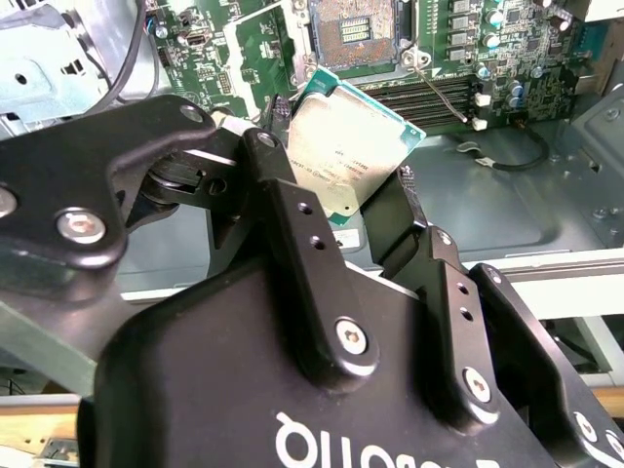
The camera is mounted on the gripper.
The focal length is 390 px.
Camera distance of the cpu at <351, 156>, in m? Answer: Maybe 0.151 m.
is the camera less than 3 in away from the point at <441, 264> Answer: No.
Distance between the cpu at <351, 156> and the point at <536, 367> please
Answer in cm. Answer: It comes to 9.3 cm.
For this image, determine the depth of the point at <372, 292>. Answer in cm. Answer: Roughly 9.2 cm from the viewpoint.
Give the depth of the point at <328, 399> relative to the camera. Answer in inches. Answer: 2.5 in or so.
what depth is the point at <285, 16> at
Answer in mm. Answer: The depth is 249 mm.
